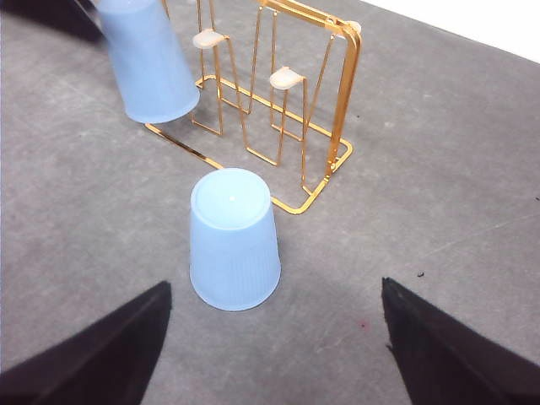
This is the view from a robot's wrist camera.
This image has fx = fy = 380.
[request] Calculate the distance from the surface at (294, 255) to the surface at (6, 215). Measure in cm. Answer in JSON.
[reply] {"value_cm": 28.7}
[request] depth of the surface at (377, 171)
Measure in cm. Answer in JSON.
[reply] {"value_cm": 43.9}
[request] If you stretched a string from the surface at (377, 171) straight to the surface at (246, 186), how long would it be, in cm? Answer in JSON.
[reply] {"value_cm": 21.4}
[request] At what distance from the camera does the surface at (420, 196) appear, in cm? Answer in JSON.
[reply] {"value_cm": 42.0}
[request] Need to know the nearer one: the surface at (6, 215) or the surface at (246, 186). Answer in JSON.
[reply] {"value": "surface at (246, 186)"}
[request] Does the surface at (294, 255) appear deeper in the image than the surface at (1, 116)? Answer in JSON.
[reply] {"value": false}
